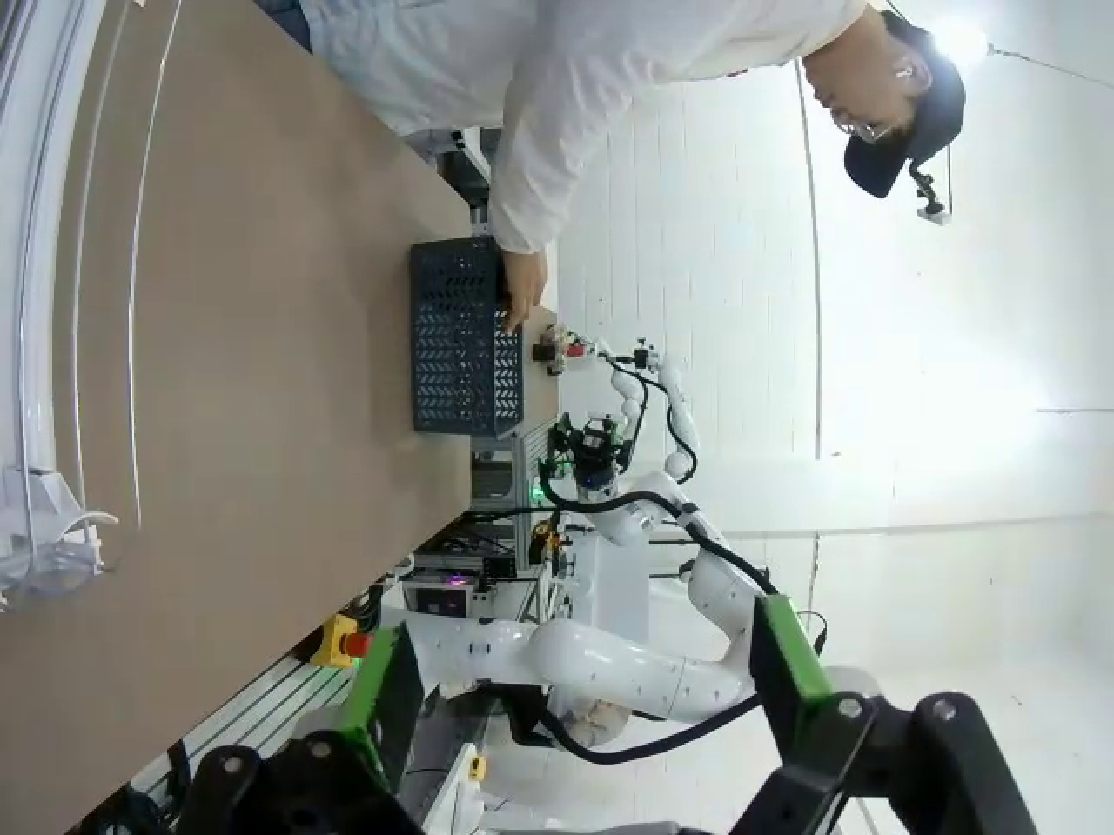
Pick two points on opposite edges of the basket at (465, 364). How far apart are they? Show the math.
Actual size ≈ 27.8 cm
Edges: (463, 239), (468, 434)
Size in pixels = sqrt((468 - 463)^2 + (434 - 239)^2) = 195 px
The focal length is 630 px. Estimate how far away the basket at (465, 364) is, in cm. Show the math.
Depth = focal length * actual size / size in pixels = 630 * 27.8 / 195 = 89.8 cm
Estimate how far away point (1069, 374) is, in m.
3.764
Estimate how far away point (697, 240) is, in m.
4.177
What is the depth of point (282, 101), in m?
0.489
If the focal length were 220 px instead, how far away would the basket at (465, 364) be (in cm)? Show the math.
Depth = focal length * actual size / size in pixels = 220 * 27.8 / 195 = 31.4 cm
